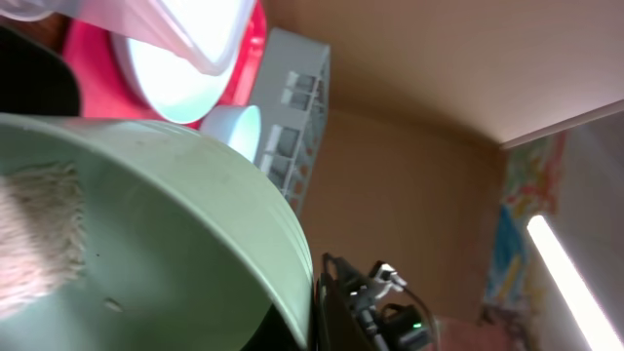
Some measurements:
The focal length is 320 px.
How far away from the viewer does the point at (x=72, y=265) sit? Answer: 4.4 in
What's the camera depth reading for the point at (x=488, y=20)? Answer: 22.4 in
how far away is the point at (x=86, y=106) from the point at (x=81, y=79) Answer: 0.7 in
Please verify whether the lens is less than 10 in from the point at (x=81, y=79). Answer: yes
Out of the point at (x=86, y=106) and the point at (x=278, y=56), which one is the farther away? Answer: the point at (x=278, y=56)
